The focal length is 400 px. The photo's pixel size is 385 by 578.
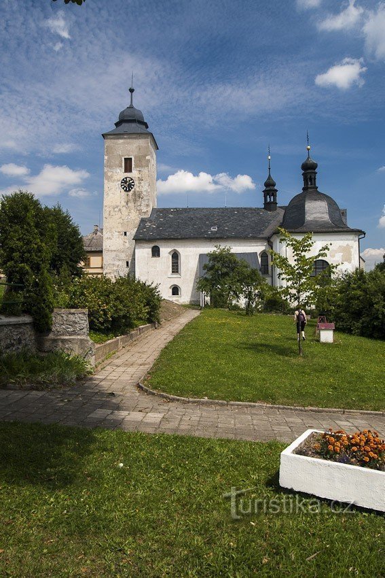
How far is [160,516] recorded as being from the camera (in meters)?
3.46

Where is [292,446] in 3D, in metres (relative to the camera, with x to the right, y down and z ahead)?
(1.02, 1.60, 4.05)

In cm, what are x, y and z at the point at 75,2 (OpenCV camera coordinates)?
(-112, -272, 378)

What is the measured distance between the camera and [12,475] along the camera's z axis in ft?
13.2

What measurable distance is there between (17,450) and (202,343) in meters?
9.10

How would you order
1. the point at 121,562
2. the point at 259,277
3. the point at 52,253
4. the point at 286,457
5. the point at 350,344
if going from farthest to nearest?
1. the point at 259,277
2. the point at 350,344
3. the point at 52,253
4. the point at 286,457
5. the point at 121,562

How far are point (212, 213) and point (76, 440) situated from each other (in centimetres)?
3811

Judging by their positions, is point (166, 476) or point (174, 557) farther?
point (166, 476)

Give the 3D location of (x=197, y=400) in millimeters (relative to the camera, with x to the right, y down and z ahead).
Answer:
(86, 2012, 7215)

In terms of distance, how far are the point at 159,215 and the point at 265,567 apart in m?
39.8

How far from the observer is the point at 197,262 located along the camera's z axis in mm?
38312

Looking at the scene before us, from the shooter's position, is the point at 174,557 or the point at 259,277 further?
the point at 259,277

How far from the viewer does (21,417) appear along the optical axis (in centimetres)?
593

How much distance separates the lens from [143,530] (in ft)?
10.7

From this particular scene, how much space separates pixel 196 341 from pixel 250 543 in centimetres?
1066

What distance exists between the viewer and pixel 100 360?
426 inches

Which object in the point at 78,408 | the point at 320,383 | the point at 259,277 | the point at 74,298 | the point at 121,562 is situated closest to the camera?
the point at 121,562

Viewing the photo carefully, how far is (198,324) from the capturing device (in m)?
19.5

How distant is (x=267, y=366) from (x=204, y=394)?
3020 mm

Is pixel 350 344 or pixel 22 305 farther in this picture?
pixel 350 344

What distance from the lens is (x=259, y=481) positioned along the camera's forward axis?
4148 millimetres

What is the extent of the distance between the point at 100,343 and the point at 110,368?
7.43ft

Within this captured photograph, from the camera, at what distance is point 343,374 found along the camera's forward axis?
946 cm
